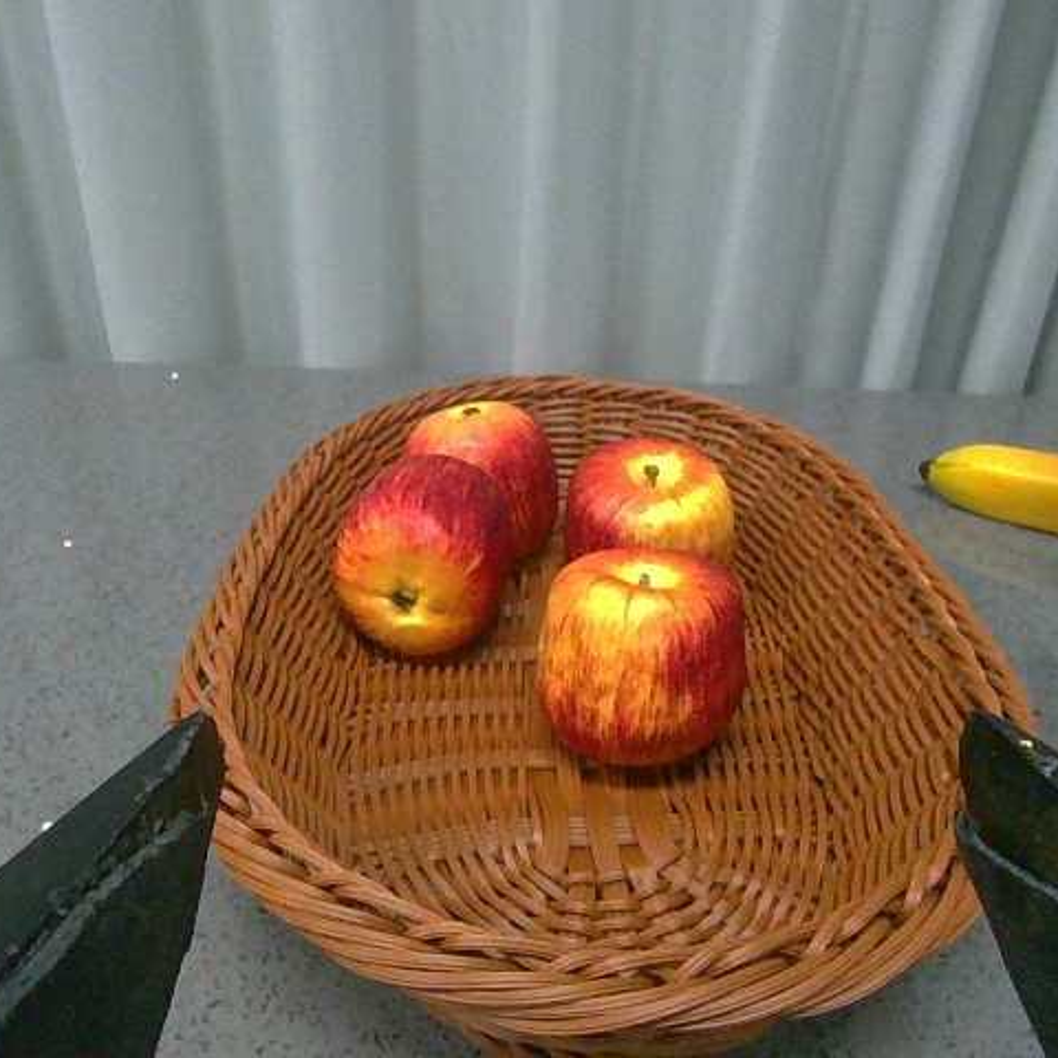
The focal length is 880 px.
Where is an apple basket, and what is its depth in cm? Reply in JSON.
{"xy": [565, 904], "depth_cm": 24.5}
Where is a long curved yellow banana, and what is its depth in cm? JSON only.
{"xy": [1023, 486], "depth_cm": 45.7}
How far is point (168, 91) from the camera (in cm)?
59.7
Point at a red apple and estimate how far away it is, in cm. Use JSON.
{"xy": [642, 490], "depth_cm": 34.0}
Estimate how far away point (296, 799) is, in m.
0.24
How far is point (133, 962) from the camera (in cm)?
7.9
